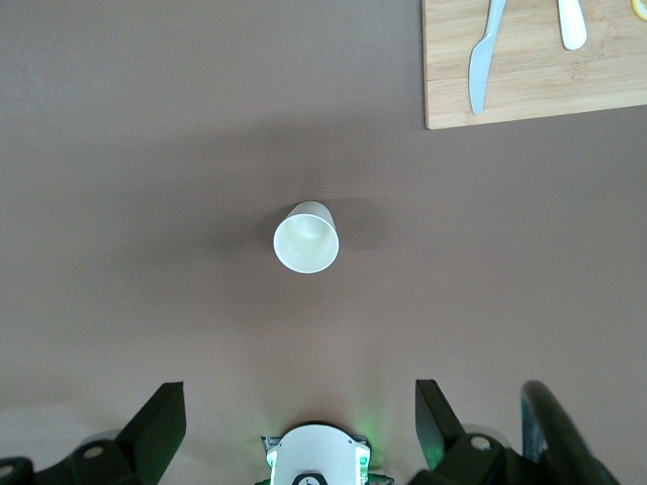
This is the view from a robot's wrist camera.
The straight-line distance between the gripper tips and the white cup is 36.1 cm.
